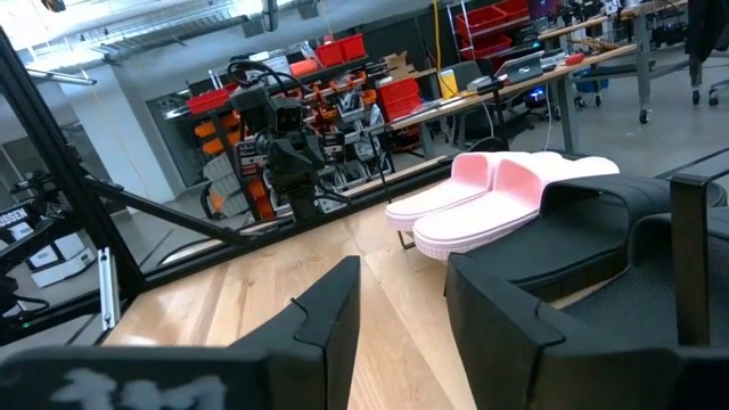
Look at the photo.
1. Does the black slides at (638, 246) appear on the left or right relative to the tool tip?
Right, I think.
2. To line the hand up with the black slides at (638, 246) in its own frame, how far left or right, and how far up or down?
Shift 173 mm to the right and 56 mm down.
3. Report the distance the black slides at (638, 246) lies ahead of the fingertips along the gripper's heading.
About 126 mm, forward only.
